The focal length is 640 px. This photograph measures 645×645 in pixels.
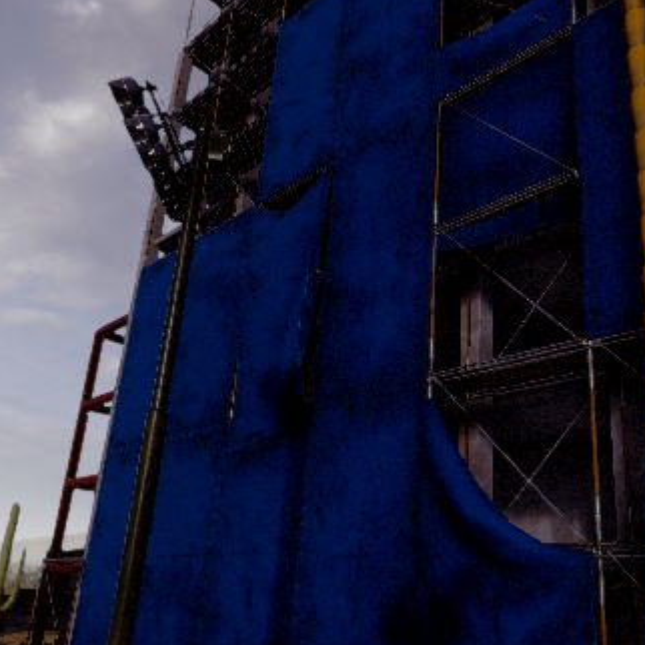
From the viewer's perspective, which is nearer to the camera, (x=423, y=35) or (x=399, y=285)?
(x=399, y=285)

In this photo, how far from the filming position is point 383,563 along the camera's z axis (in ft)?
45.5

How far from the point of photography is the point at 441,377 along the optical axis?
14.6 m

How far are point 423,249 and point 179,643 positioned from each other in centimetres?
1325

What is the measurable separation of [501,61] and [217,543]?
1529 cm

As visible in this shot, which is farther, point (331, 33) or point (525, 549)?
point (331, 33)

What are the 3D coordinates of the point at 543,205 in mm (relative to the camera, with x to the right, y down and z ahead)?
(5210, -2705, 14783)

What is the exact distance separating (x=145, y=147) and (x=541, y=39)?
988 centimetres

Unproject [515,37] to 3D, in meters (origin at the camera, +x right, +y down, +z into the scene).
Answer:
(4.99, -7.18, 16.65)

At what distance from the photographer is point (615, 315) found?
1175cm

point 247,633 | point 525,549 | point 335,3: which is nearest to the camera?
point 525,549

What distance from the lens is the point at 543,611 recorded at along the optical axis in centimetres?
1055

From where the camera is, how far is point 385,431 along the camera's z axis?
50.0ft

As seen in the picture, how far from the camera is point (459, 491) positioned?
40.6 ft

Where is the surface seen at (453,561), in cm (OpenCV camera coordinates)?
(269, 490, 1241)

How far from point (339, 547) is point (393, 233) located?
27.3 ft

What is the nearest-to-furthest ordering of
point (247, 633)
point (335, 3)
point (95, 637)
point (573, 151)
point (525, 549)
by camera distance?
point (525, 549) → point (573, 151) → point (247, 633) → point (95, 637) → point (335, 3)

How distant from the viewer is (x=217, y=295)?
928 inches

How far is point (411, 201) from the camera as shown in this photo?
17.4m

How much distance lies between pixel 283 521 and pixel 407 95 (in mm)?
12522

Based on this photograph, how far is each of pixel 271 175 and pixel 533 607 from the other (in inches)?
679

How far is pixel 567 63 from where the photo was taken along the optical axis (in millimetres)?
15476

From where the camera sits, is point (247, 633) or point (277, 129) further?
point (277, 129)
